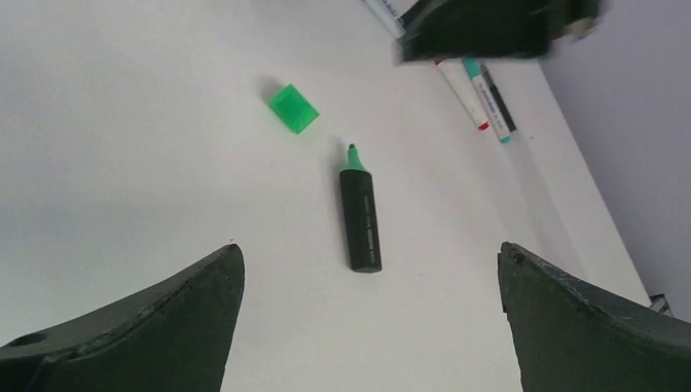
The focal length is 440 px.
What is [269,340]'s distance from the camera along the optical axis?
0.806ft

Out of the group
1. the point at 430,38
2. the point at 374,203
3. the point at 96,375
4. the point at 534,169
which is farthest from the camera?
the point at 534,169

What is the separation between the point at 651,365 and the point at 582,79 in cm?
81.0

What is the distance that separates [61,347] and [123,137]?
195 mm

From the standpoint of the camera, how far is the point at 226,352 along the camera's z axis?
135 mm

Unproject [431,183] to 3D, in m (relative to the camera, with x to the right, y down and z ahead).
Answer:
(0.079, -0.011, 0.402)

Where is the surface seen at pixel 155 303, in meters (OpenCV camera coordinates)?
(-0.041, 0.023, 0.098)

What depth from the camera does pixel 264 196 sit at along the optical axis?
0.283 meters

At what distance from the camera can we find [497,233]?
440 millimetres

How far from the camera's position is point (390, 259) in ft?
1.080

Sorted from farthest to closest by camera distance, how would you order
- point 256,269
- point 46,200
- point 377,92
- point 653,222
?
point 653,222
point 377,92
point 256,269
point 46,200

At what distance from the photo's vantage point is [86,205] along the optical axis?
218 millimetres

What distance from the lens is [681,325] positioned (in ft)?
0.254

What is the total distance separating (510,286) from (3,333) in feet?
0.632

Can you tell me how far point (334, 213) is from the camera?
31.4cm

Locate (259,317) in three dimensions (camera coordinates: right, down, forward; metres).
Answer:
(-0.047, 0.067, 0.248)

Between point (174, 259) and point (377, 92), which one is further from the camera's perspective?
point (377, 92)

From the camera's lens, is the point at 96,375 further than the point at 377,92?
No

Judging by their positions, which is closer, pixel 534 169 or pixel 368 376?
pixel 368 376

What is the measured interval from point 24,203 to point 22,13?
10.5 centimetres

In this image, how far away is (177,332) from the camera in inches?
3.99

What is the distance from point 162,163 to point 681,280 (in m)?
0.766

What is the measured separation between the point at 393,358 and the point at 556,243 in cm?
32.0
